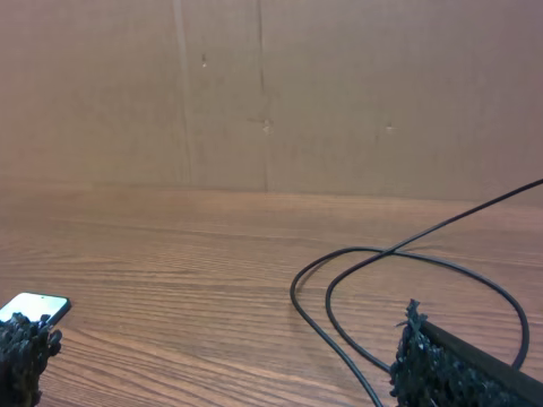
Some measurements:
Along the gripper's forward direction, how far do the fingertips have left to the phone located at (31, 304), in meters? Still 0.25 m.
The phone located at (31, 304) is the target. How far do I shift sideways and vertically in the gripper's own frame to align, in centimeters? Go 22 cm to the left and 20 cm down.
